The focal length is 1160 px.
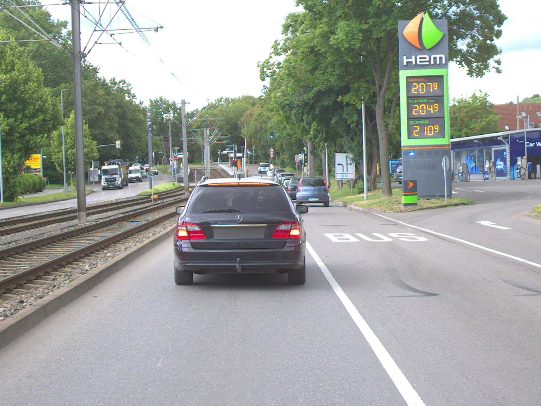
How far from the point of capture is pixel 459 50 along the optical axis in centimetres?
4859

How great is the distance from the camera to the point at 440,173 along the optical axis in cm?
4850

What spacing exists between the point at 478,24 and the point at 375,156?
916 cm

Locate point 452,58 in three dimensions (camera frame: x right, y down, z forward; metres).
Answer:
(7.62, -6.01, 48.47)

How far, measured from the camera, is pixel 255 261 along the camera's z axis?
14.5 m

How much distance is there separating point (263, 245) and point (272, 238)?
0.14 m

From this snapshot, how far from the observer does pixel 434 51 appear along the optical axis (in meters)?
48.6

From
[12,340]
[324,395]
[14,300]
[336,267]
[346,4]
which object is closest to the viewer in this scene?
[324,395]

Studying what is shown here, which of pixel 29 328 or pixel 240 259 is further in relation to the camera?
pixel 240 259

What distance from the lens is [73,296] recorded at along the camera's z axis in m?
13.5

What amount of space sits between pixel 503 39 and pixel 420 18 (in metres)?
4.58

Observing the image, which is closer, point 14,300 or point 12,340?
point 12,340

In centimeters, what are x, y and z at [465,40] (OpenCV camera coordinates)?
(935, -773, 5553)

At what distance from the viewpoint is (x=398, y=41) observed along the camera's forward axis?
171 feet

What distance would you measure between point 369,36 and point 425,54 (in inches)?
104

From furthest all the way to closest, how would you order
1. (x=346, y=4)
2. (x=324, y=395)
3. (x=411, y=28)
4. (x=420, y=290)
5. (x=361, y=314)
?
1. (x=346, y=4)
2. (x=411, y=28)
3. (x=420, y=290)
4. (x=361, y=314)
5. (x=324, y=395)

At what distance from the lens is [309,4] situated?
51.2 meters

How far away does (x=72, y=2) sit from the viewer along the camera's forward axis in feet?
122

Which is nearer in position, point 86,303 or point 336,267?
point 86,303

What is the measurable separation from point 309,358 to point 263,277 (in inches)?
188

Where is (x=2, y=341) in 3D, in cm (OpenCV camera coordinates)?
(-228, 117, 986)

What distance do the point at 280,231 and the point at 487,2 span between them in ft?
132

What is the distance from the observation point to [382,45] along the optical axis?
55.7 meters
